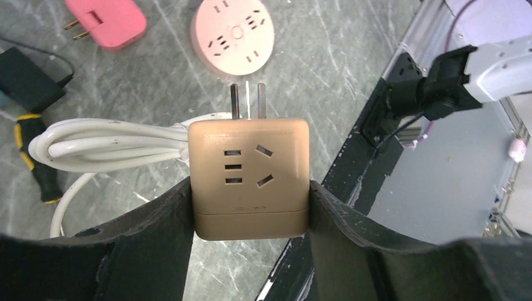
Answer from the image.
Putting the tan cube socket and the pink adapter at (111,19) in a lunchbox without changing their sideways order in the image, on which side does the pink adapter at (111,19) end up: left or right? left
Suppose you list the objects from nearest to farthest relative to the camera. Is the pink adapter at (111,19) listed later than the tan cube socket? yes
Suppose the picture is reflected across a vertical line. Would the pink adapter at (111,19) then sit to the left or right of the tan cube socket? right
Ranking the objects by how close they appear to the image's bottom edge, closest first, does the tan cube socket rank above the pink adapter at (111,19)? yes
On which side should I place a label so it stays clear of the black adapter at (28,86), left or right? right
If this image were a map with north pointing up, which of the tan cube socket or the black adapter at (28,86) would lie further north? the black adapter
